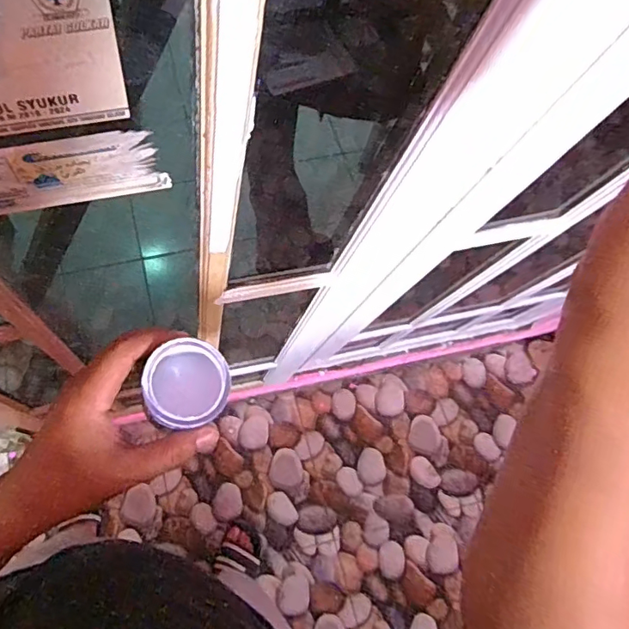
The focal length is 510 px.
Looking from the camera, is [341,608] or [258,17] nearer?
[258,17]

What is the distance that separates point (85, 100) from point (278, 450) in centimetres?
130.1

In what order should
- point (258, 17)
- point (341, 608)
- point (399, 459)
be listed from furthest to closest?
1. point (399, 459)
2. point (341, 608)
3. point (258, 17)

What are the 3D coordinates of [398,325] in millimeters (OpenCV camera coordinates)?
(165, 19, 1189)

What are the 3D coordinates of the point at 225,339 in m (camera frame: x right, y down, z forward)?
(-0.268, 0.070, 1.449)

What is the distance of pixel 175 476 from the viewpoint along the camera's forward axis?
1.364m

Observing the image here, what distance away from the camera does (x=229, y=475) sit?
1406 mm

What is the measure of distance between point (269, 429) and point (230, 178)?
1.187 meters

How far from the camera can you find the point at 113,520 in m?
1.317

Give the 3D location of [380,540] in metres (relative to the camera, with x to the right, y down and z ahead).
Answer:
(0.147, 0.584, 1.445)

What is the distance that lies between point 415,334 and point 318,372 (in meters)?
0.260

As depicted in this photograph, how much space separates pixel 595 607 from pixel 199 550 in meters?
1.256

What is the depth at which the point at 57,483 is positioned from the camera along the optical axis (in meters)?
0.306

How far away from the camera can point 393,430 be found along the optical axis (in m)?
1.558

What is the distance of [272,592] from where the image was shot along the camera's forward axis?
53.69 inches

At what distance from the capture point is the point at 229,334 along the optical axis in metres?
1.455

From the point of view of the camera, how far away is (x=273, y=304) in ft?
4.793

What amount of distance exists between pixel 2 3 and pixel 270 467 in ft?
4.487

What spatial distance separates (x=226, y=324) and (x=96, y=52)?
125.1 centimetres

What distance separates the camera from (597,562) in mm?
266

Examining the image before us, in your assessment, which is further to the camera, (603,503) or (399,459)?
(399,459)

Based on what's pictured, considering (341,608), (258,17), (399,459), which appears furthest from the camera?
(399,459)

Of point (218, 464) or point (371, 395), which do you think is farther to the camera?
point (371, 395)
